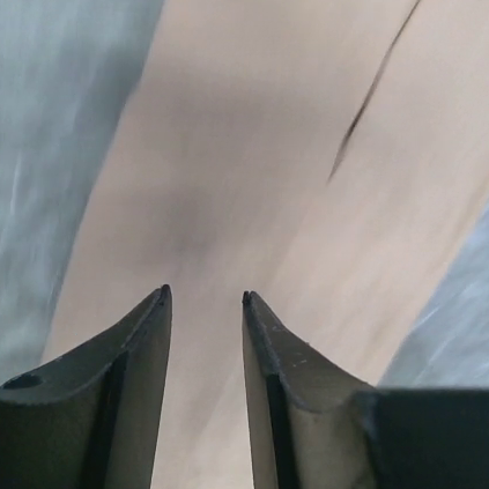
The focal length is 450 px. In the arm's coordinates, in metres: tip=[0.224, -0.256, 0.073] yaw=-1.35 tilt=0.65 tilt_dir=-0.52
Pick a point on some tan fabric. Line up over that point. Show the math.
Tan fabric: at (216, 202)
Where the gripper would land: (147, 234)
Error right in the picture ≈ 0.033 m
Error up in the picture ≈ 0.010 m
Picture right, in the arm's axes = (cos(yaw), sin(yaw)) = (cos(-1.35), sin(-1.35)) = (0.219, -0.976)
Picture up, in the arm's axes = (-sin(yaw), cos(yaw)) = (0.976, 0.219)
Move = error right × picture right + error up × picture up = 0.033 × (0.219, -0.976) + 0.010 × (0.976, 0.219) = (0.017, -0.030) m
New position = tip + move = (0.224, -0.256) + (0.017, -0.030) = (0.241, -0.286) m
Length of the move = √(0.017² + (-0.030)²) = 0.034 m
Lined up before moving (within 0.02 m)? 0.034 ≥ 0.02, so no
